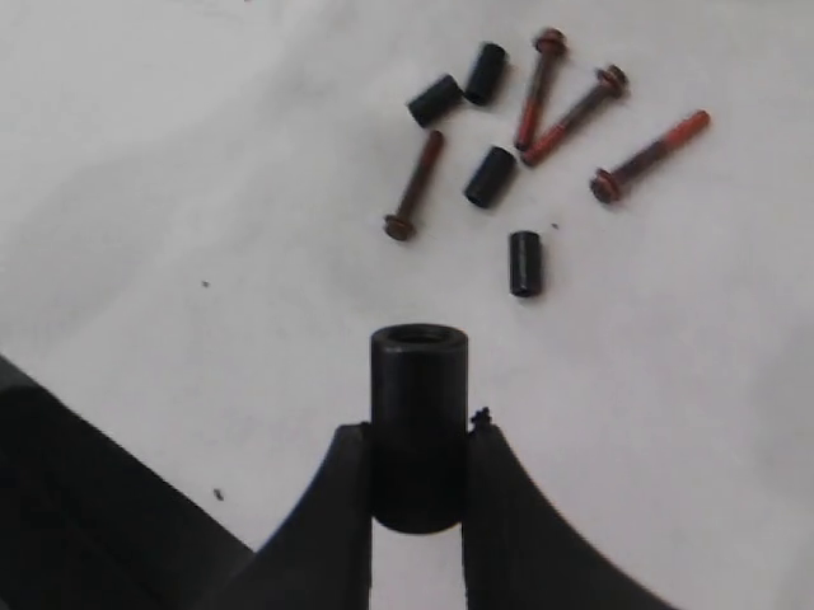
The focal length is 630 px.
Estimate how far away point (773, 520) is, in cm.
29.5
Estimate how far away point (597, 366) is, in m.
0.34
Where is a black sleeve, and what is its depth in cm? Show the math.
Pixel: (420, 406)
Edges: (418, 324), (418, 534)
Span in pixels = 534 − 324 = 210 px
Physical span ≈ 3.7 cm
Depth = focal length × physical span / span in pixels = 630 × 3.7 / 210 = 11.1 cm
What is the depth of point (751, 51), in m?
0.36
